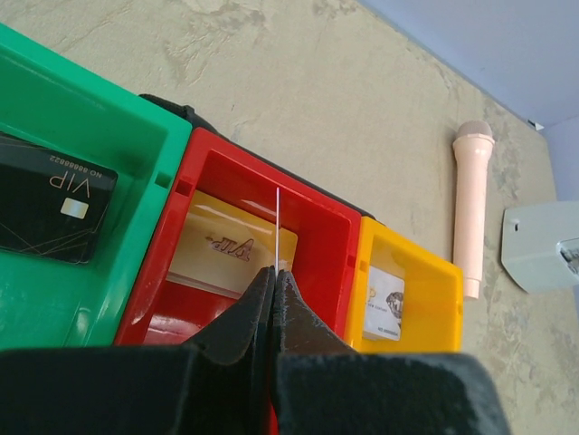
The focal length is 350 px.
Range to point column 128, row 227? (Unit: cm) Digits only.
15.1
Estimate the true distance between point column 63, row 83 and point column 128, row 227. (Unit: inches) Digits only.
2.7
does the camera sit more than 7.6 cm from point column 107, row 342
Yes
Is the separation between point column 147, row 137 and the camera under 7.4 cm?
No
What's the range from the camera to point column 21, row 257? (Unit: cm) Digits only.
18.6
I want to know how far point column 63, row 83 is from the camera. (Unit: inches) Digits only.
5.9
